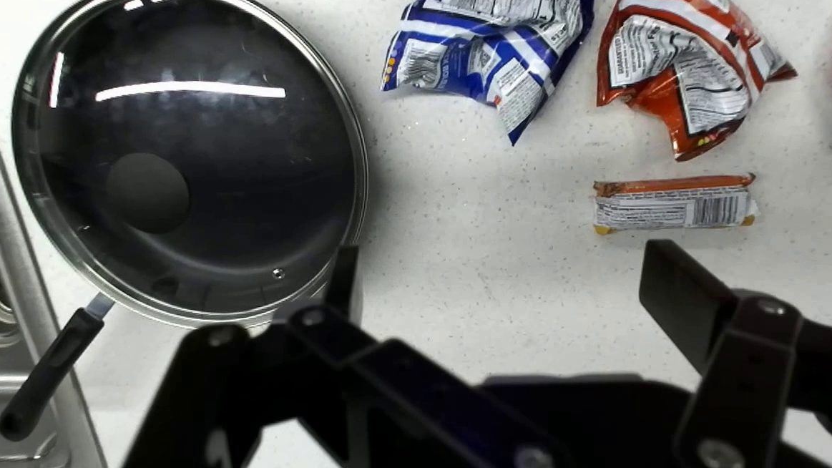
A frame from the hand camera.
how wide would u say the wrapped snack bar is
41 millimetres.
I want to know how far the crumpled blue snack bag @ (492, 38) is from the camera.
381 millimetres.
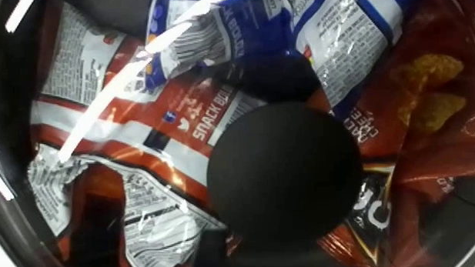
how wide would u say the knob is
61 millimetres.
I want to know how far the knob is from the camera.
215 millimetres.
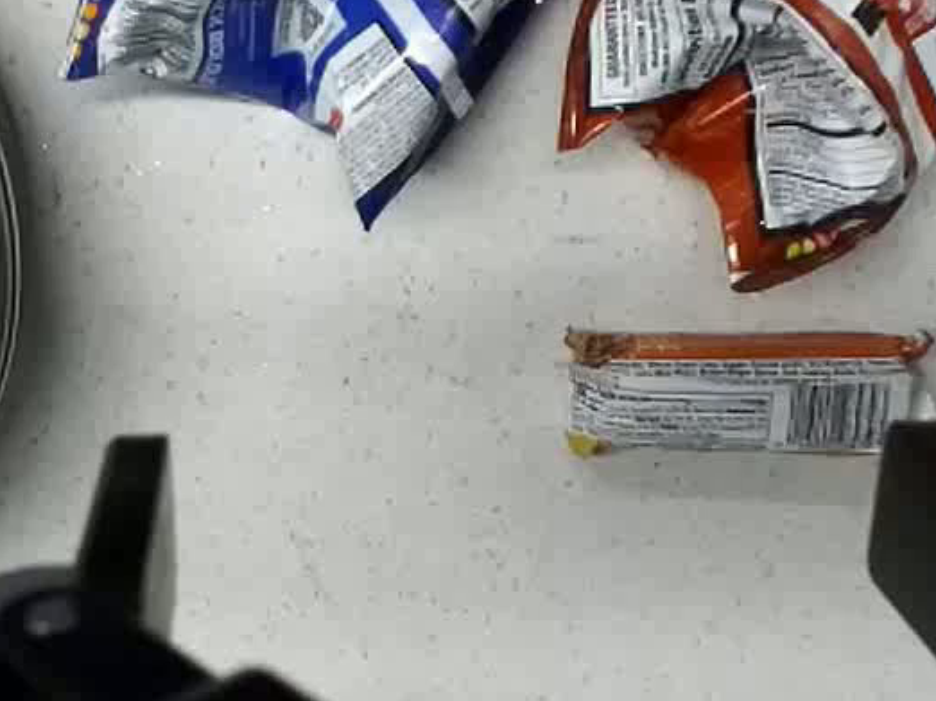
how wide would u say the snack bar is
40 millimetres.
I want to know how far the snack bar is from the camera.
442 millimetres.
